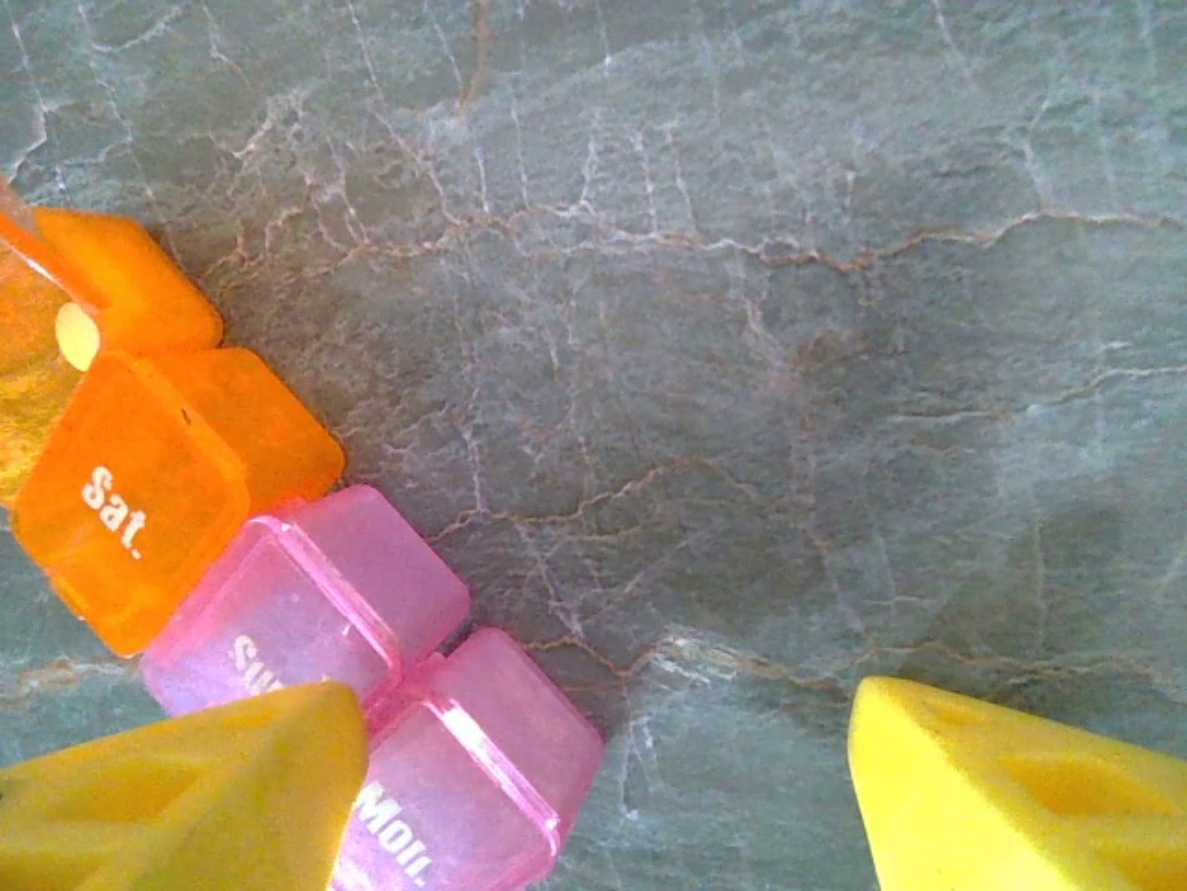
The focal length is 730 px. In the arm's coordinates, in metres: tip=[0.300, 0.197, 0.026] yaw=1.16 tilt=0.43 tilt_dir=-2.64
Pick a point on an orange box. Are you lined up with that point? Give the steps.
Orange box: at (175, 446)
Going straight down, the gripper lands at: (630, 671)
Gap right in the picture ≈ -0.054 m
Gap up in the picture ≈ 0.033 m
Picture right, in the arm's axes = (cos(yaw), sin(yaw)) = (cos(1.16), sin(1.16)) = (0.399, 0.917)
Picture up, in the arm's axes = (-sin(yaw), cos(yaw)) = (-0.917, 0.399)
Move = gap right * picture right + gap up * picture up = -0.054 * (0.399, 0.917) + 0.033 * (-0.917, 0.399) = (-0.052, -0.036) m
Goal = tip + move = (0.300, 0.197) + (-0.052, -0.036) = (0.248, 0.161) m
Distance to move = sqrt((-0.052)^2 + (-0.036)^2) = 0.063 m
Lined up (within 0.02 m)? 0.063 >= 0.02, so no
